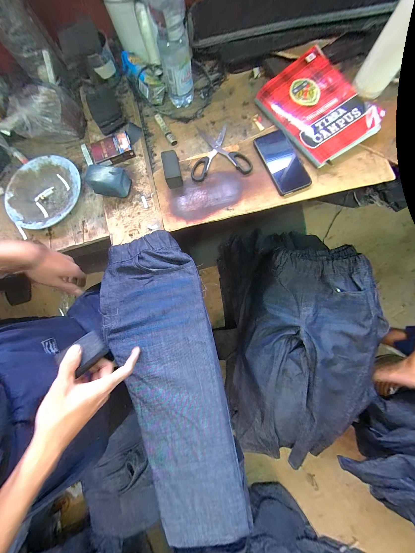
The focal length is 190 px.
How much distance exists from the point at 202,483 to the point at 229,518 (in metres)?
0.063

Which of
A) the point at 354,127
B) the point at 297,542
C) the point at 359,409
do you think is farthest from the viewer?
the point at 297,542

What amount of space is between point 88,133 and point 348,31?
2.219 ft

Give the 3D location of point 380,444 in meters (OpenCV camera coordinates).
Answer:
(0.696, 0.677, 0.751)

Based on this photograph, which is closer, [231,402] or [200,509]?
[200,509]

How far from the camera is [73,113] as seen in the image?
1.530ft

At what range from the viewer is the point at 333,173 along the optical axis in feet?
1.419

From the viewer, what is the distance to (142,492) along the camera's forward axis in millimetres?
675

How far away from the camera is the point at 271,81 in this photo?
45.5cm

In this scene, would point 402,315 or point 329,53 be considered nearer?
point 329,53

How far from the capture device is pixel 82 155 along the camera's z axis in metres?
0.486

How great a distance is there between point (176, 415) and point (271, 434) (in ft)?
1.749

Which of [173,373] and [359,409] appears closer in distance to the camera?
[173,373]

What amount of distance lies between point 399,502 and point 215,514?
86.5 cm

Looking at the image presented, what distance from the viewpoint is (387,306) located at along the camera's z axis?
1135 mm

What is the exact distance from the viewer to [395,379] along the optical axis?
0.664 metres

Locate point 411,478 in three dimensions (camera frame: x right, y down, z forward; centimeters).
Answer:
(70.4, 69.7, 64.4)

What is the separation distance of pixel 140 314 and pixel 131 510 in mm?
844

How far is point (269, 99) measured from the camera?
460 mm

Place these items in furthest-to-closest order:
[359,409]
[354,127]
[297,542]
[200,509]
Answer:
[297,542] → [359,409] → [354,127] → [200,509]

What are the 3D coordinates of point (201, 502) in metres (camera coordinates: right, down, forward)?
(-0.011, 0.392, 0.324)

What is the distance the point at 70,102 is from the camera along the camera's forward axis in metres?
0.468

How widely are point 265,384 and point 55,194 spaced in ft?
2.901
